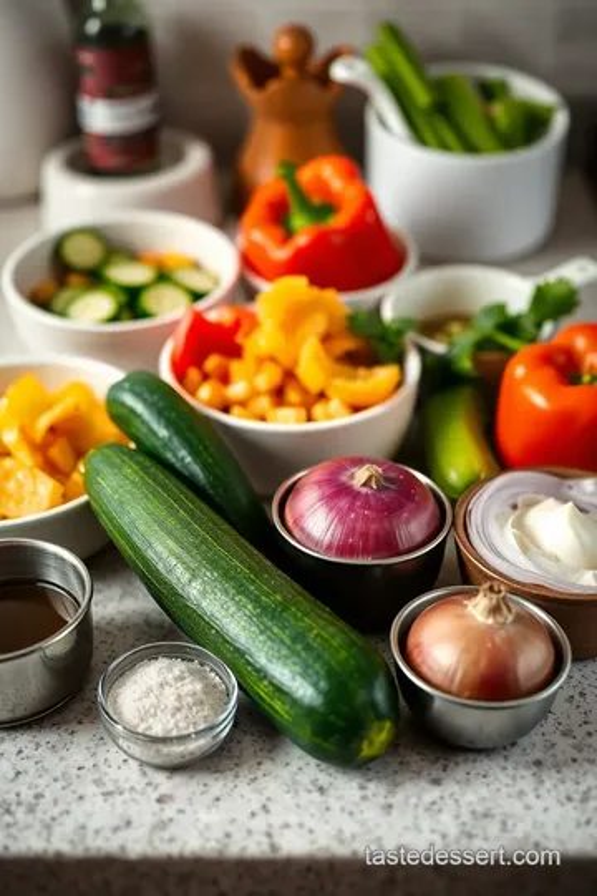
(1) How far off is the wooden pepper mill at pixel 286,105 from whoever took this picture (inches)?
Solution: 51.0 in or so.
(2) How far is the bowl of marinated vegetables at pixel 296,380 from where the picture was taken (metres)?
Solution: Looks like 1.055 m.
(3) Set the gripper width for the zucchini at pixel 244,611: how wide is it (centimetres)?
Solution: My estimate is 5.0 cm.
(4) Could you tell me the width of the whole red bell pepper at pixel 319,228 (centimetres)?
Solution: Maybe 10.2 cm.
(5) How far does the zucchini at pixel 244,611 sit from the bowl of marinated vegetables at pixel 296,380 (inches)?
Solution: Approximately 7.3 in.
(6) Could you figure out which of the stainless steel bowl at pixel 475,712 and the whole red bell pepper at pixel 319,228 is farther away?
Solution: The whole red bell pepper, I'd say.
